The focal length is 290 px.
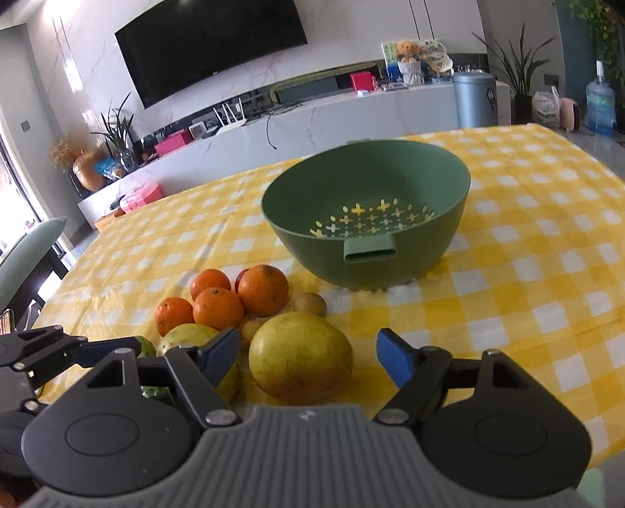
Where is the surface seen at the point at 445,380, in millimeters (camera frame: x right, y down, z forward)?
(43, 37, 79)

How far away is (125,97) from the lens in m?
1.63

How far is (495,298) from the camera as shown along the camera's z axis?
0.21 m

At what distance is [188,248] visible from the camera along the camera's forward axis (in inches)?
16.68

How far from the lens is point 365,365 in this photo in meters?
0.21

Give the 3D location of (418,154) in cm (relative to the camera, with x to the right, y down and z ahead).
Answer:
(12.1, -12.0, 29.2)

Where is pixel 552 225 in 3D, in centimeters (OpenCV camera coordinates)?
(28.0, -4.3, 24.7)

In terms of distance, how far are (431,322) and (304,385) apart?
11.7 centimetres

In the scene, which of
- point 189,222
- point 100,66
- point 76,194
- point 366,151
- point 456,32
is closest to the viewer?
point 366,151

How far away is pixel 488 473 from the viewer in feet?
0.12

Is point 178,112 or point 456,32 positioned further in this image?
point 178,112

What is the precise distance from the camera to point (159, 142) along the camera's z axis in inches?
76.90

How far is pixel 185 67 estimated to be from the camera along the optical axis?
1478 mm

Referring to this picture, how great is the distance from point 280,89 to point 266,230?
1.72 meters

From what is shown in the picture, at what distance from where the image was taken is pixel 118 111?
5.564 ft

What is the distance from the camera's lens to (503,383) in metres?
0.07

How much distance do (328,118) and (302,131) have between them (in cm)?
17.5

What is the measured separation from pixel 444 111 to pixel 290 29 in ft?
3.42

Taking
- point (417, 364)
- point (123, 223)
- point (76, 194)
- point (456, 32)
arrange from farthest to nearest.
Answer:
1. point (76, 194)
2. point (456, 32)
3. point (123, 223)
4. point (417, 364)

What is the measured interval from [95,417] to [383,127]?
5.917ft

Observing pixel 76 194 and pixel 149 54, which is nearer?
pixel 149 54

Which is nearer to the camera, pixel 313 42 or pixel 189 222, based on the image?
pixel 189 222

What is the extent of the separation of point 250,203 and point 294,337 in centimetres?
34.3
